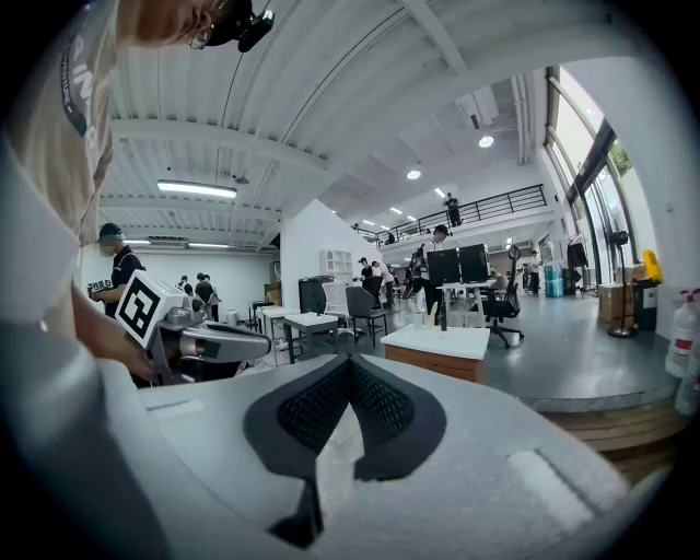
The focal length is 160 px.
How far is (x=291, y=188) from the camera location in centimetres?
262.0

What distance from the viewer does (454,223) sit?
5.991 meters

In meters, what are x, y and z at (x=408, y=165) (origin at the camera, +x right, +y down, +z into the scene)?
(2.411, -4.576, 5.902)

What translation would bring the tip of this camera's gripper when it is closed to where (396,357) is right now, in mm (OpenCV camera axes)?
(298, 462, 855)

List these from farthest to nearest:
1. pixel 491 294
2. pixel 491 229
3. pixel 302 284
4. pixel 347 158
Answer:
1. pixel 491 229
2. pixel 302 284
3. pixel 347 158
4. pixel 491 294

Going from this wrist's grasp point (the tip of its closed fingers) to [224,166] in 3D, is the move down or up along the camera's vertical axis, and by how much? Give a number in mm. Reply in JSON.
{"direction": "up", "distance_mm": 1605}

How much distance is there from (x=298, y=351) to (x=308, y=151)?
284.2 centimetres

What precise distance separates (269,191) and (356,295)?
2413 mm

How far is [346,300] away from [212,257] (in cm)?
525.5

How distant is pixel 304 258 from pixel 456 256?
3.356m

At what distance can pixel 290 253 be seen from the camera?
3.353 metres

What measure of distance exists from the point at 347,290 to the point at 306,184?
184.3 centimetres

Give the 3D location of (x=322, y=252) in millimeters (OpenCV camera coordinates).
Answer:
(-787, -659, 4512)

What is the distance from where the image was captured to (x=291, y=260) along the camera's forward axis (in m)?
3.351

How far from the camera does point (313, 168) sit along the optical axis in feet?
6.378

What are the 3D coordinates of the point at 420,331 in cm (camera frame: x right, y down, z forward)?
(49.7, 39.9, 108.5)

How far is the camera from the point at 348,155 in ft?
5.724

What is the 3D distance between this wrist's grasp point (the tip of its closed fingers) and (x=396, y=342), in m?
0.956

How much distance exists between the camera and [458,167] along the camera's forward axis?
17.031 ft

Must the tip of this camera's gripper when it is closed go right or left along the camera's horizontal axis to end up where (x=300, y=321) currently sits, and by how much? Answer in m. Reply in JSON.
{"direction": "left", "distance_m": 0.582}

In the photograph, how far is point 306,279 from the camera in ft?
10.078

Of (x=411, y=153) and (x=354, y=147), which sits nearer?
(x=354, y=147)

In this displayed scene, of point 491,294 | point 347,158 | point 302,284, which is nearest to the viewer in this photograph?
point 491,294

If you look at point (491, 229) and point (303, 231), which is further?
point (491, 229)

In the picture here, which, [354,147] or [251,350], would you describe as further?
[354,147]

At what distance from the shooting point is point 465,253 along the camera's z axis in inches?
74.03

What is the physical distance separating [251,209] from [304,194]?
1.390 meters
